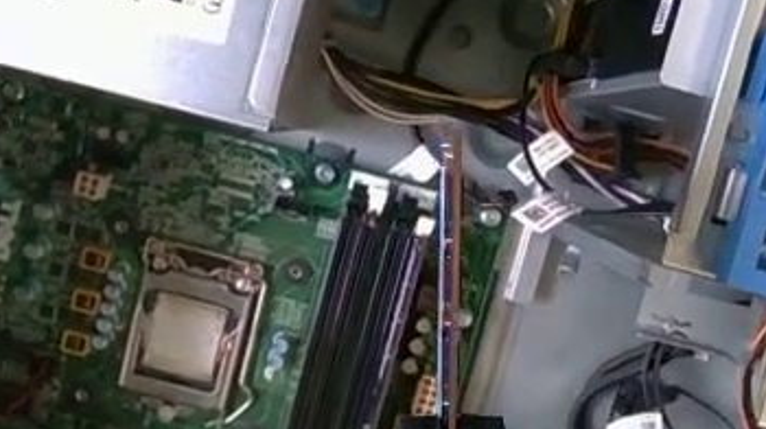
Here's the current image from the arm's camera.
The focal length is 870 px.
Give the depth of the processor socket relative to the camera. Roughly 36.2cm.
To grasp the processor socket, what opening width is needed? Roughly 5.1cm.
